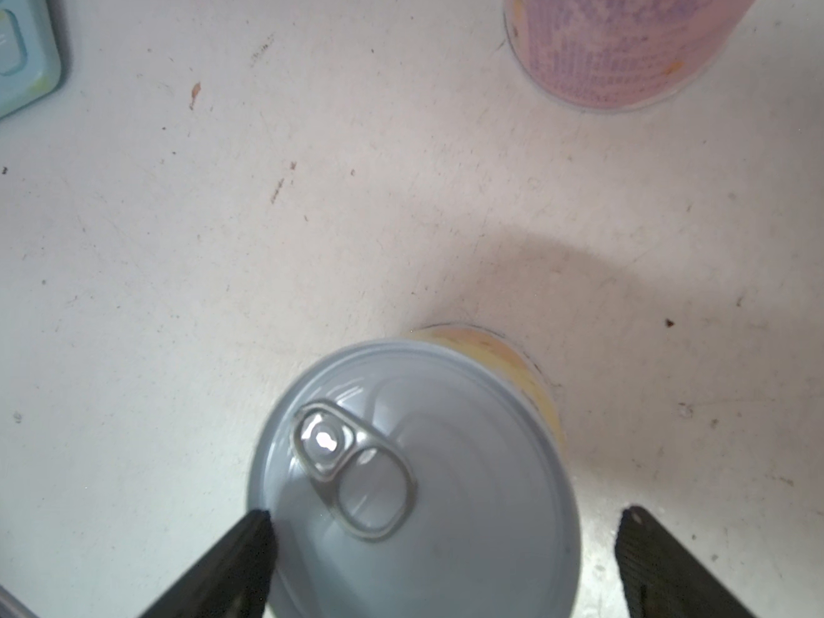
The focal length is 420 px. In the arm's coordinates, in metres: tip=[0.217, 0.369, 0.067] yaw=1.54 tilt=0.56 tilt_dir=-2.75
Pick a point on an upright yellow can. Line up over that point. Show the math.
Upright yellow can: pixel (455, 573)
Going straight down, the gripper lands at: (440, 532)
Error right in the image ≈ 0.005 m
Error up in the image ≈ -0.006 m
Image right, in the arm's axes = (cos(yaw), sin(yaw)) = (cos(1.54), sin(1.54)) = (0.031, 1.000)
Image up, in the arm's axes = (-sin(yaw), cos(yaw)) = (-1.000, 0.031)
Move = error right * image right + error up * image up = 0.005 * (0.031, 1.000) + (-0.006) * (-1.000, 0.031) = (0.006, 0.005) m
New position = tip + move = (0.217, 0.369) + (0.006, 0.005) = (0.223, 0.374) m
Distance to move = sqrt(0.006^2 + 0.005^2) = 0.008 m
Lined up to begin with (within 0.02 m)? 0.008 < 0.02, so yes
